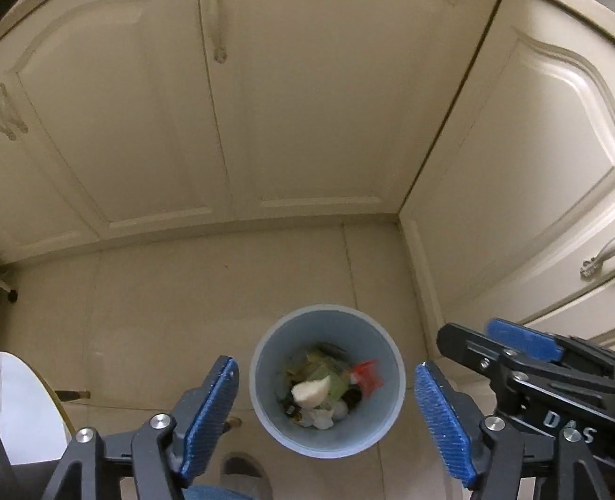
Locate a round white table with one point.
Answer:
(15, 410)

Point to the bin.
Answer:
(272, 410)

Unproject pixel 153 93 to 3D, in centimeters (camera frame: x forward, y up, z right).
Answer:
(42.3, 27.6, -26.2)

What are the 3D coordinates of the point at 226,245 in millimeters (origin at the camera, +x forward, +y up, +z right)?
(866, 16, -233)

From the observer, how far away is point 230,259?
0.847 meters

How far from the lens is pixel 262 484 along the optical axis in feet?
1.753

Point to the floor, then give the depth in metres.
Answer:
[160,317], 0.756 metres

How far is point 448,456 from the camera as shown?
6.8 cm

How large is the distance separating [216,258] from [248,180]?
11.02 inches

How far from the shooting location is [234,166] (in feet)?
2.051

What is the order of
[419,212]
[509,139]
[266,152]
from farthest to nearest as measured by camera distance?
1. [419,212]
2. [266,152]
3. [509,139]

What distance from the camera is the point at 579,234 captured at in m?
0.267

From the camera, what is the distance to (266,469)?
22.99 inches

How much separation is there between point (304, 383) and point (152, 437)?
1.908 ft

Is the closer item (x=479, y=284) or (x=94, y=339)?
(x=479, y=284)

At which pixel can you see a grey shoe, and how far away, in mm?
(247,473), 548 mm

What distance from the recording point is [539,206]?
33.8 centimetres

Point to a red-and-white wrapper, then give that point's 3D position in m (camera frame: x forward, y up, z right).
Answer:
(366, 375), at (0.582, -0.257, 0.121)

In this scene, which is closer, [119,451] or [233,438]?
[119,451]

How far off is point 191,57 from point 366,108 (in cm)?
32.1

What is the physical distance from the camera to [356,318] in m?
0.527

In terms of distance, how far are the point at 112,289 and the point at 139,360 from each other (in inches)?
9.64
